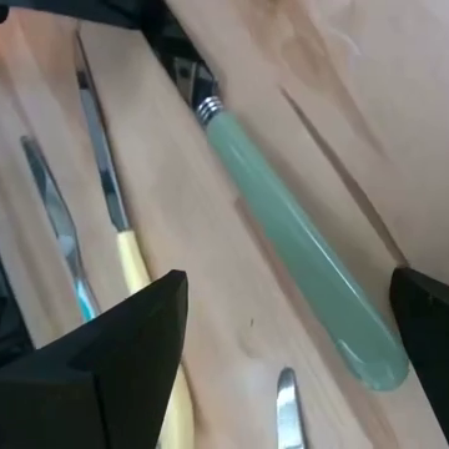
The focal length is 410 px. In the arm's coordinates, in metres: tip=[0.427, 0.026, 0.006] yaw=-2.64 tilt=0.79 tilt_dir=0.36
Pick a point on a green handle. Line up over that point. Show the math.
Green handle: pixel (291, 251)
Going straight down, the gripper lands at: (301, 289)
Offset right in the image ~ -0.004 m
Offset up in the image ~ 0.010 m
Image right, in the arm's axes = (cos(yaw), sin(yaw)) = (cos(-2.64), sin(-2.64)) = (-0.877, -0.481)
Image up, in the arm's axes = (-sin(yaw), cos(yaw)) = (0.481, -0.877)
Move = offset right * image right + offset up * image up = -0.004 * (-0.877, -0.481) + 0.010 * (0.481, -0.877) = (0.008, -0.007) m
Target = tip + move = (0.427, 0.026) + (0.008, -0.007) = (0.435, 0.019) m
Length of the move = sqrt(0.008**2 + (-0.007)**2) = 0.011 m
Lined up before moving (within 0.02 m)? 0.011 < 0.02, so yes
